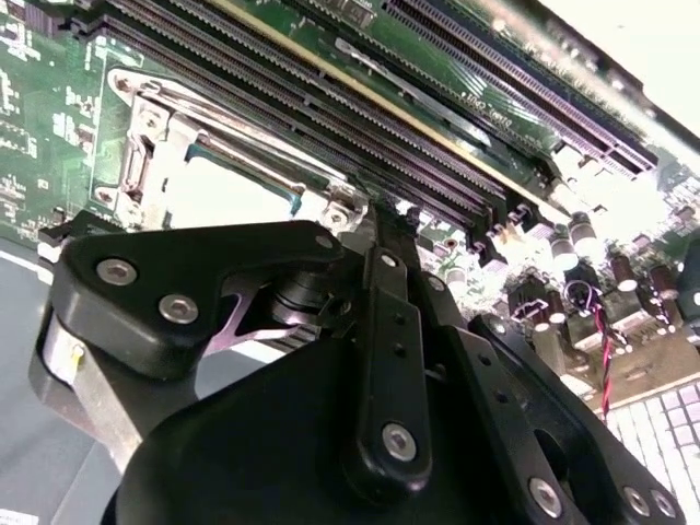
**Question:** Which object, pixel (246,423) or pixel (595,302), has more distance to the camera?
**Answer:** pixel (595,302)

**Question:** Give me the range from the camera to pixel (563,139).
**Answer:** 13.0 centimetres

**Question:** distance camera pixel (693,389)
**Answer:** 14.7 centimetres

